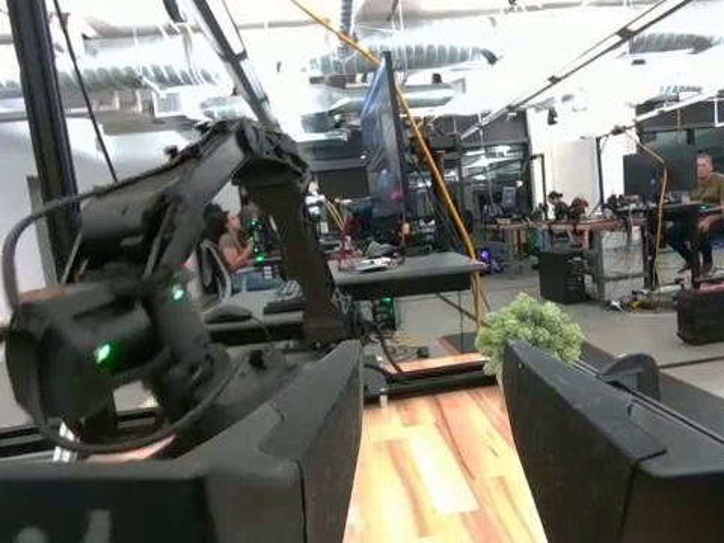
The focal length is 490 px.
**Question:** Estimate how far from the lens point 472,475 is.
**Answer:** 50.6cm

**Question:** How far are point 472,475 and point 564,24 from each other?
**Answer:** 468.8cm

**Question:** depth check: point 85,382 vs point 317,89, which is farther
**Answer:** Point 317,89

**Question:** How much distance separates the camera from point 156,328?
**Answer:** 35.5cm

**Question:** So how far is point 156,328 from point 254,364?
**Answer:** 7.5cm

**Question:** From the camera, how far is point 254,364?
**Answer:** 37.9cm

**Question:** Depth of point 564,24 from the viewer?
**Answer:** 417.8cm

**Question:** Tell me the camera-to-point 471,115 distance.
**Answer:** 524.3cm

